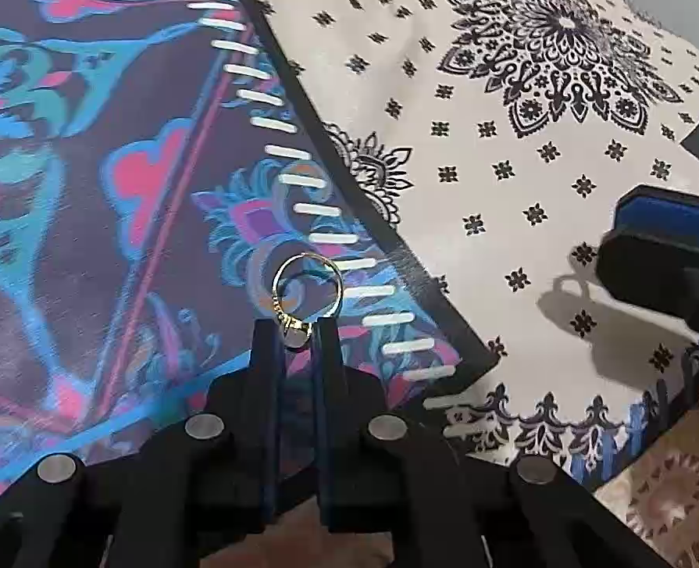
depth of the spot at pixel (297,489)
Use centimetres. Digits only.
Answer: 11.2
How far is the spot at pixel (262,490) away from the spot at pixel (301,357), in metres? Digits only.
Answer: 0.053
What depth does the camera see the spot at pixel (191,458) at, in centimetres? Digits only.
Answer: 7.5
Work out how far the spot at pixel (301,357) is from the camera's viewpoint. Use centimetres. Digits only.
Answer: 12.6
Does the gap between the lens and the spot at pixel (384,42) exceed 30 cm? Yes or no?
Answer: No.
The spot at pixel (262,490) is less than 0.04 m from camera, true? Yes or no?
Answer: No.
